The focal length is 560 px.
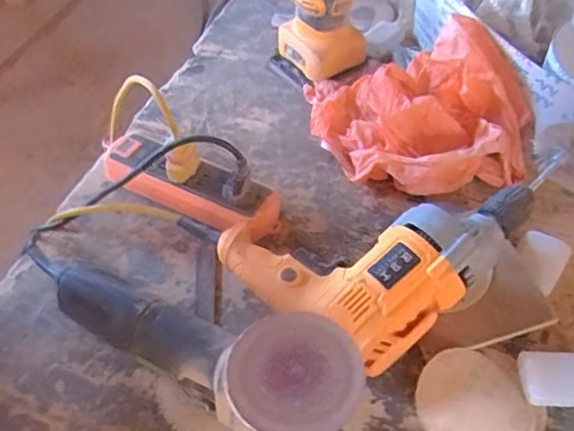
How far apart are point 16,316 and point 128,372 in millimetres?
125

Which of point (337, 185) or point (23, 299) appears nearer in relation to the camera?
point (23, 299)

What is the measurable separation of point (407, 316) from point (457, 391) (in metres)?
0.074

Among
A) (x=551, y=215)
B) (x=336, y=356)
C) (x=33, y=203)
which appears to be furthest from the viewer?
(x=33, y=203)

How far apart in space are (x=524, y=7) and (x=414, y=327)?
453mm

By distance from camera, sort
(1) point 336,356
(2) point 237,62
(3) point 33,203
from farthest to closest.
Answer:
1. (3) point 33,203
2. (2) point 237,62
3. (1) point 336,356

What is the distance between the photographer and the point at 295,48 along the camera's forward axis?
2.339 feet

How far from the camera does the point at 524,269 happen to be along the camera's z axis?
0.533m

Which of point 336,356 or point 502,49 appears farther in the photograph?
point 502,49

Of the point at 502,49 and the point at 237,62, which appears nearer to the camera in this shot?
the point at 502,49

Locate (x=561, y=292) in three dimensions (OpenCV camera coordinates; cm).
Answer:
(26.5, 7.4, 53.9)

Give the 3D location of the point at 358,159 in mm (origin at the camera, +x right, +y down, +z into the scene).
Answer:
(78, -62, 617)

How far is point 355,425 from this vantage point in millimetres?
462

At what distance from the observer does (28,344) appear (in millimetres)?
507

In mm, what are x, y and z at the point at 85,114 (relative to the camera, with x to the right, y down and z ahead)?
(-642, -323, 1786)

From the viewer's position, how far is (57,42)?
2166 millimetres

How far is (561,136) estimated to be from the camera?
1.693ft

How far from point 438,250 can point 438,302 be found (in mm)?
44

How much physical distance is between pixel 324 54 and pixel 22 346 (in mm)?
466

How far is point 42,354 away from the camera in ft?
1.647

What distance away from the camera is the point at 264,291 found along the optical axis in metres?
0.508

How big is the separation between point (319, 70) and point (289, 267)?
30.4 cm

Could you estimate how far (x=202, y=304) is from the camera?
21.31 inches
